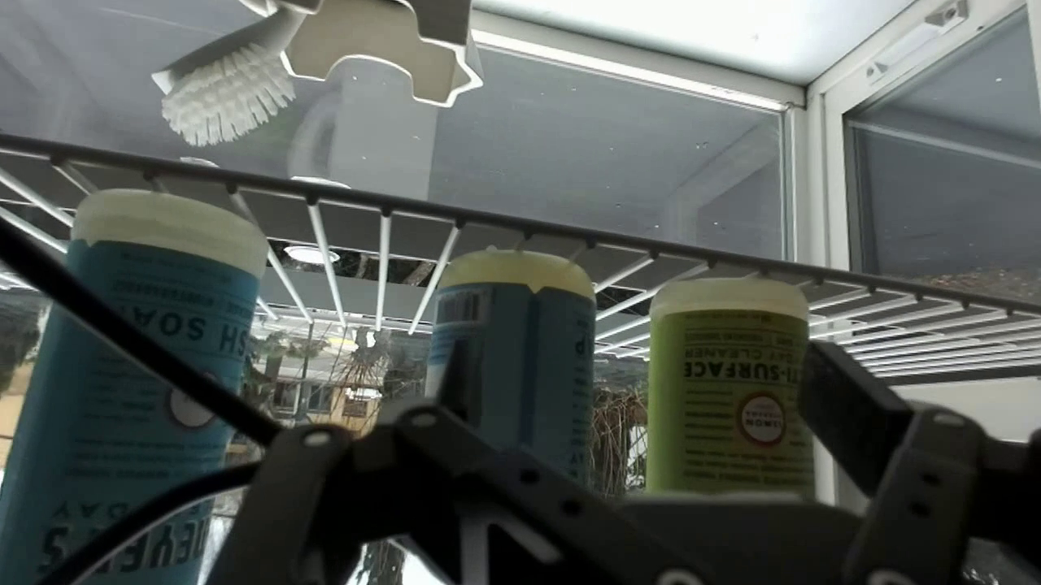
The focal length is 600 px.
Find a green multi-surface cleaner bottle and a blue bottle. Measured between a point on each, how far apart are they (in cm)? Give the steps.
Green multi-surface cleaner bottle: at (727, 391), depth ≈ 23.2 cm
Blue bottle: at (521, 366), depth ≈ 21.7 cm
Difference in the image plane ≈ 8.1 cm
Depth difference = 23.2 - 21.7 = 1.5 cm
Distance = √(difference in the image plane² + depth difference²) = √(8.1² + 1.5²) = 8.2 cm
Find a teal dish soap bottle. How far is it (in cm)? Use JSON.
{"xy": [119, 422], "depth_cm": 19.0}
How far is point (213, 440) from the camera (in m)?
0.212
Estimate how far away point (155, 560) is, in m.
0.195
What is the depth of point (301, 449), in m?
0.104
